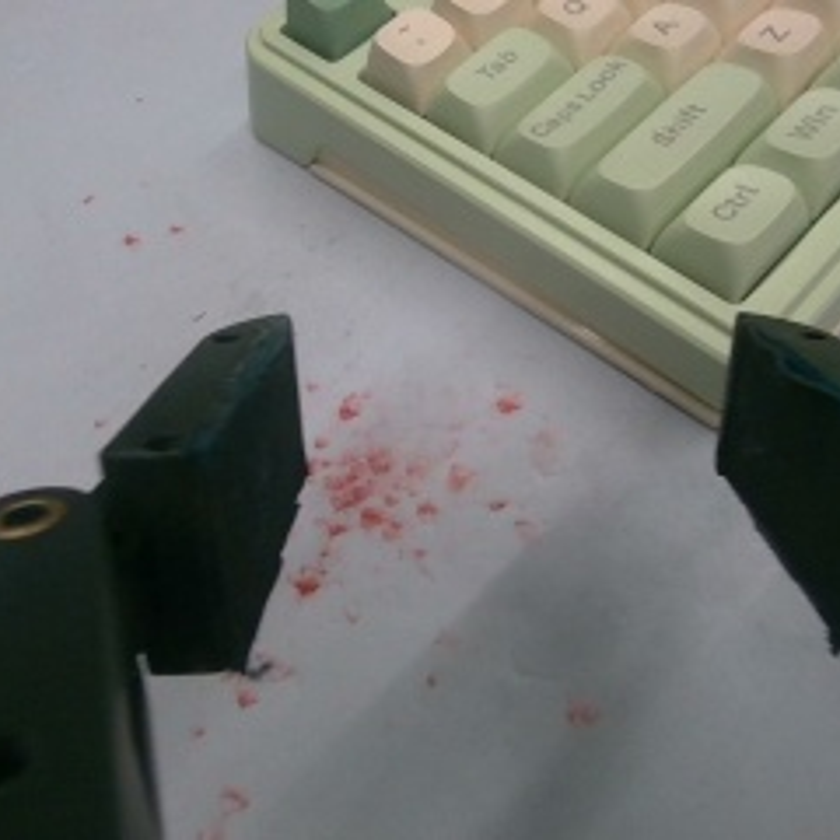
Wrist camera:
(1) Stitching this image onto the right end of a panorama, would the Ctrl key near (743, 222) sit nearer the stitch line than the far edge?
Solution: No
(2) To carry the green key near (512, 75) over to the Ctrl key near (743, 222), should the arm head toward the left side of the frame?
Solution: No
